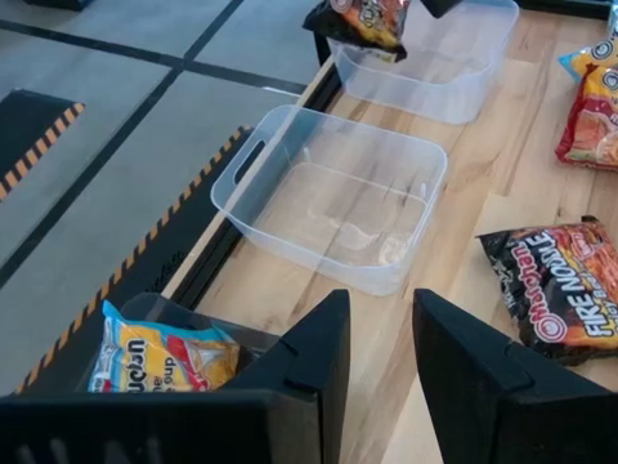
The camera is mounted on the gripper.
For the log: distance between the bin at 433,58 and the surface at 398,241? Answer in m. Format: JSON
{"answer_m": 0.291}

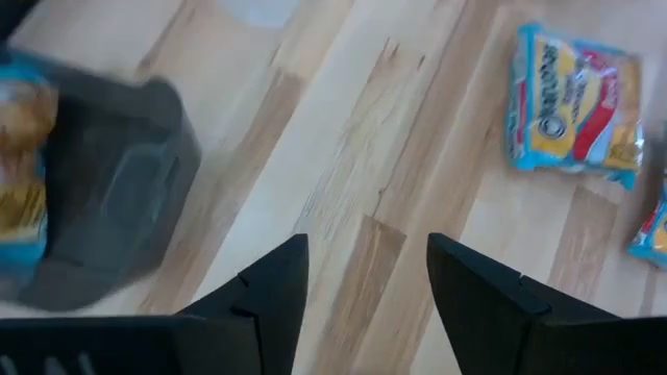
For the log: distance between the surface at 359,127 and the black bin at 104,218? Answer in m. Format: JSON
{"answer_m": 0.215}

